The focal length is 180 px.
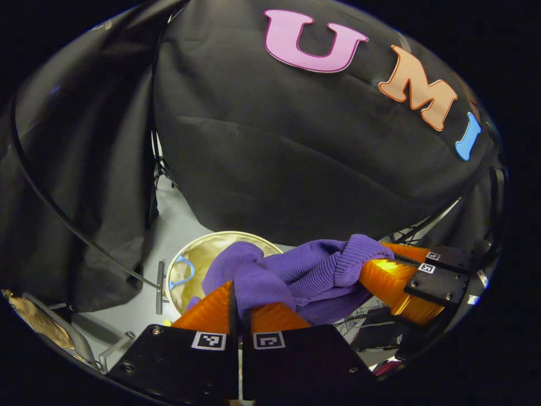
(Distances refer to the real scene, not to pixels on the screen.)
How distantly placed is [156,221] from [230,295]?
0.738m

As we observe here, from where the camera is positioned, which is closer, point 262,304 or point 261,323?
point 261,323

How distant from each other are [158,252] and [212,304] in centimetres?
70.3

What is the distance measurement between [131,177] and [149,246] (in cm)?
36.1

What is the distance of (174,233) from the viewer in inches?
27.20

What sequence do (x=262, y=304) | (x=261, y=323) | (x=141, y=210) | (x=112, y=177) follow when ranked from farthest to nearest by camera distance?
(x=141, y=210), (x=112, y=177), (x=262, y=304), (x=261, y=323)

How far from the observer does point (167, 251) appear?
643mm

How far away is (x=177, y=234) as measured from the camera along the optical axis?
692 mm

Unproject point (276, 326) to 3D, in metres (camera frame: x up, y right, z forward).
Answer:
(-0.077, 0.007, 0.078)

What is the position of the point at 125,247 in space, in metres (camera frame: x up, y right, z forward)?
(-0.205, -0.571, 0.528)

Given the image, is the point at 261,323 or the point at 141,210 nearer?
the point at 261,323

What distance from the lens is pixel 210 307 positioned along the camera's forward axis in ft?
0.297

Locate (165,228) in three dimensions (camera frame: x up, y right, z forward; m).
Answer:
(-0.126, -0.452, 0.683)

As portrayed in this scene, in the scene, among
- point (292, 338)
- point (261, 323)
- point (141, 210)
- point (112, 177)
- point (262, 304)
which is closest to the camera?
point (292, 338)

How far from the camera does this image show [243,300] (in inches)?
4.04

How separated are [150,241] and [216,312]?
0.736 m

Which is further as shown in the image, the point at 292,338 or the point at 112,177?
the point at 112,177

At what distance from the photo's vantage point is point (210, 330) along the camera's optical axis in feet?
0.216

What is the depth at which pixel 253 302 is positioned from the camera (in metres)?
0.102

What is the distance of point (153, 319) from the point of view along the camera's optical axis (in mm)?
437

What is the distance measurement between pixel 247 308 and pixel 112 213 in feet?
2.035

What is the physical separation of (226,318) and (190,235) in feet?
2.361

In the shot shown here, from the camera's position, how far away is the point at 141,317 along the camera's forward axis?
16.64 inches
